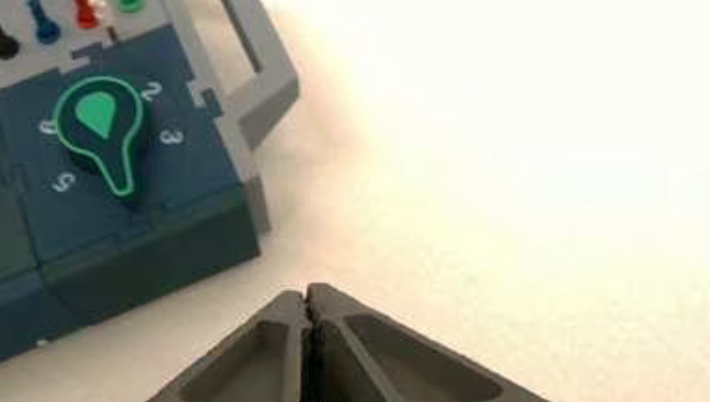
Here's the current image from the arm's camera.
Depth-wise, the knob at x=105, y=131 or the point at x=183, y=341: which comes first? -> the knob at x=105, y=131
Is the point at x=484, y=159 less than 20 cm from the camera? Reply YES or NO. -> NO
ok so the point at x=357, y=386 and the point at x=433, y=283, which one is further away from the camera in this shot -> the point at x=433, y=283
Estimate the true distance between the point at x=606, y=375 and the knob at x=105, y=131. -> approx. 27.5 cm
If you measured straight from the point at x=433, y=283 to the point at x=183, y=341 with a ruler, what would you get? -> approx. 13.7 cm
